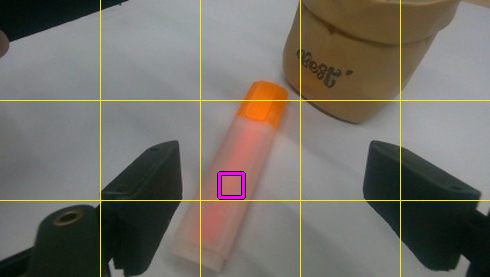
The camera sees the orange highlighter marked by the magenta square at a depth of 125 mm.
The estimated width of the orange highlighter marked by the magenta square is 26 mm.
